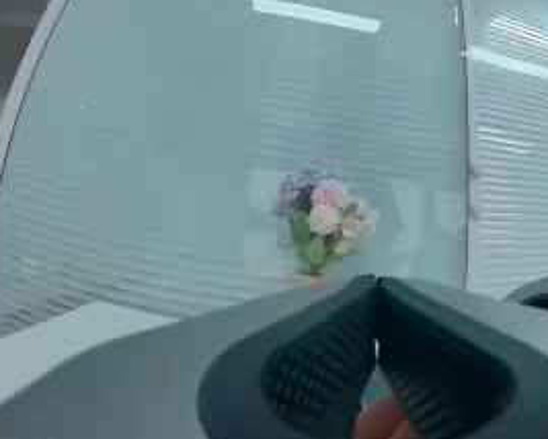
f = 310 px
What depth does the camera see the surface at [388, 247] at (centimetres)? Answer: About 64.4 cm.
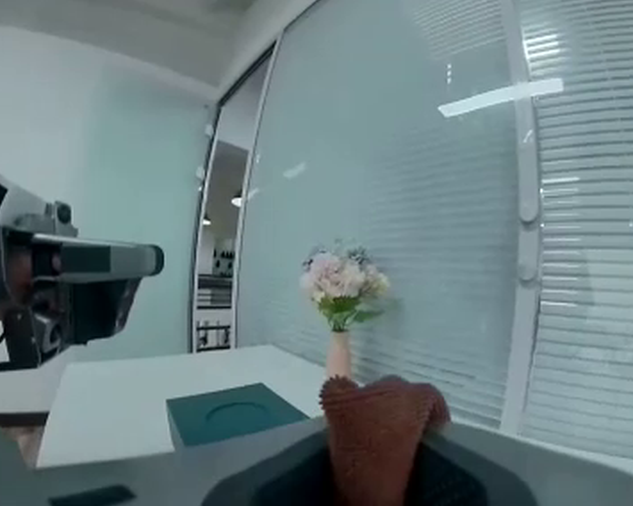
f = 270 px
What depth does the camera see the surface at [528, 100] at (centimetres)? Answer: About 36.3 cm.
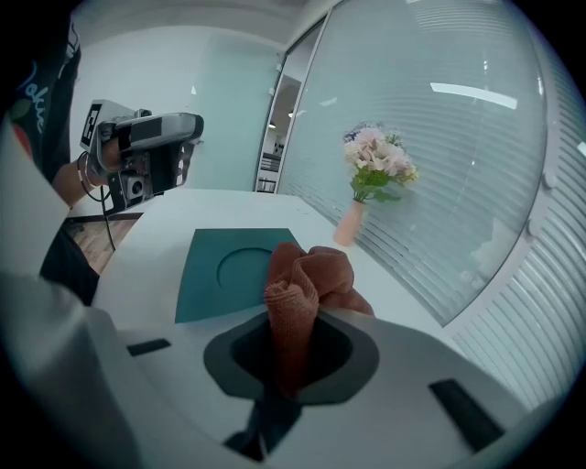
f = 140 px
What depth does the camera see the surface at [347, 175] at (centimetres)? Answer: About 45.6 cm.
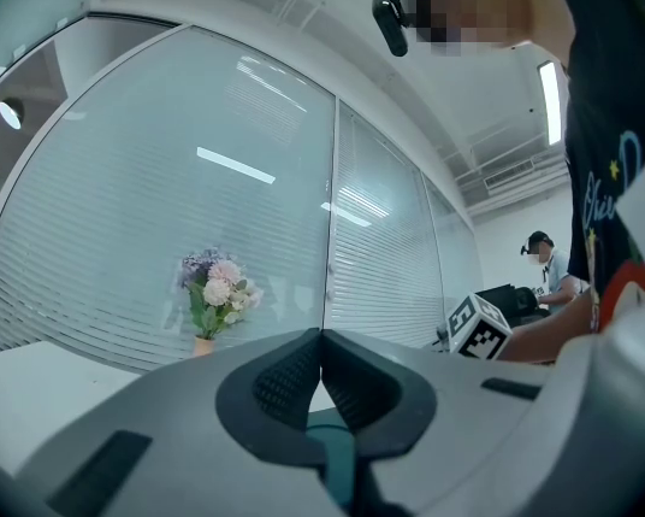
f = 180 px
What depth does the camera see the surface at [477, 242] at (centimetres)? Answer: About 254.4 cm.
